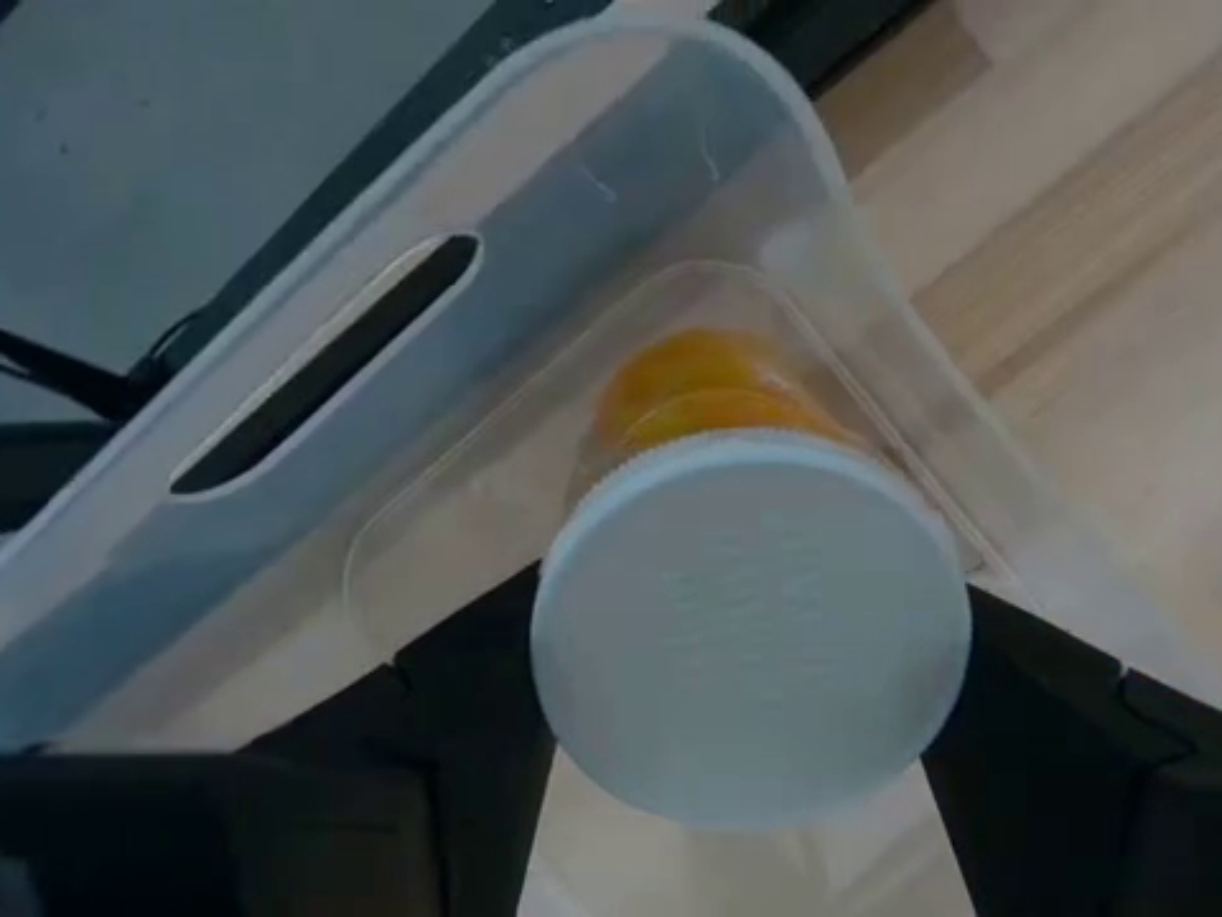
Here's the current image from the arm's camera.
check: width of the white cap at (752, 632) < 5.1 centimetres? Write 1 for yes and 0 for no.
1
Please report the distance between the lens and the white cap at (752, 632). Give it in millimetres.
~75 millimetres
